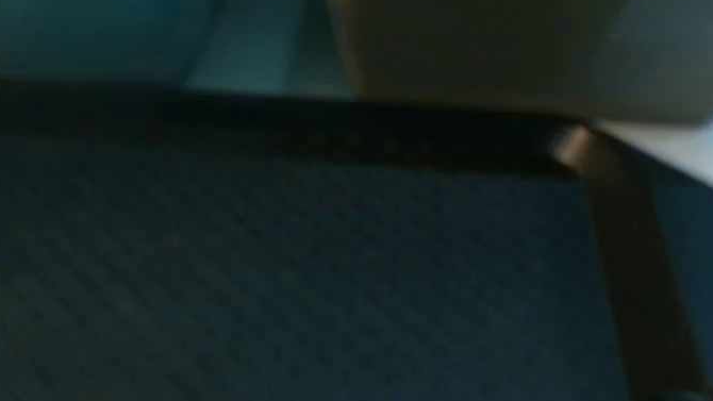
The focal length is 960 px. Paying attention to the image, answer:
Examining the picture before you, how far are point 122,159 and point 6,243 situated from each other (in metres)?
0.06

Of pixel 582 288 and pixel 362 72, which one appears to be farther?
pixel 362 72

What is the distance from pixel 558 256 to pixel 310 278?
0.09m

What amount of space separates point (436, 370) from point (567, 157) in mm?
132

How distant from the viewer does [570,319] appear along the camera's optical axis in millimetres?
334

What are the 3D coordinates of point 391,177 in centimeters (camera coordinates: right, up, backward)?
(1.4, 1.0, -39.3)

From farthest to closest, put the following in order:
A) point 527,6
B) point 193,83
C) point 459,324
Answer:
point 193,83 → point 527,6 → point 459,324

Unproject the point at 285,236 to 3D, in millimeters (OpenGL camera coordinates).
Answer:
(-27, -14, -362)

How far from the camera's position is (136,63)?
1.408 ft

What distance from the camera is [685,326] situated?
29.5 centimetres

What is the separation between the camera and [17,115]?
16.35 inches

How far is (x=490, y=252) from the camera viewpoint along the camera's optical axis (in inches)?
14.18

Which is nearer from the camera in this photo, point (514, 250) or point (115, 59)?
point (514, 250)

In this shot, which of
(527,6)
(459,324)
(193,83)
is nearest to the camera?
(459,324)

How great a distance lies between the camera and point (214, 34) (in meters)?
0.48

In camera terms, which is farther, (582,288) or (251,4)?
(251,4)

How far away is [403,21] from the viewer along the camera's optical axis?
15.49 inches

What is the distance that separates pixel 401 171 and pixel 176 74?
12.0 cm

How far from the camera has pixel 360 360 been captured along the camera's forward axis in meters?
0.32

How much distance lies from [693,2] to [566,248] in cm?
10.7

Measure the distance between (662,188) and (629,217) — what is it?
0.61 inches

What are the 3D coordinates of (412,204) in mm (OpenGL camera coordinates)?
(22, -2, -380)

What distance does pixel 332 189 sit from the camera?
0.39 metres
